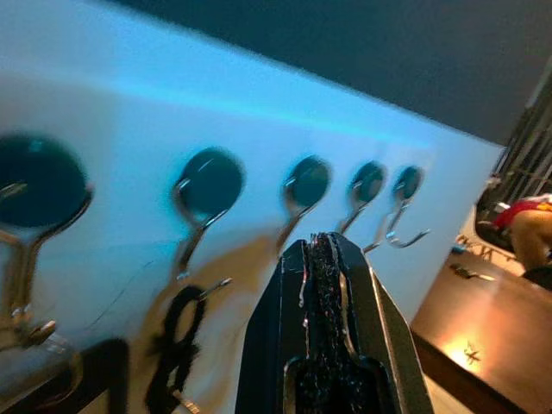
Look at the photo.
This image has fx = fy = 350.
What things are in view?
A row of metal hooks with dark round tops on a pale board, a dark item hanging from a hook, a black gripper, a brown table and part of a person.

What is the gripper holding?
Nothing that can be seen

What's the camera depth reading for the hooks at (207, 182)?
8.5 cm

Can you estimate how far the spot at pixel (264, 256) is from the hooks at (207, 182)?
4.1 cm

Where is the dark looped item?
Hanging from one of the hooks

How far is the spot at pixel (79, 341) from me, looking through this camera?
8.4 cm

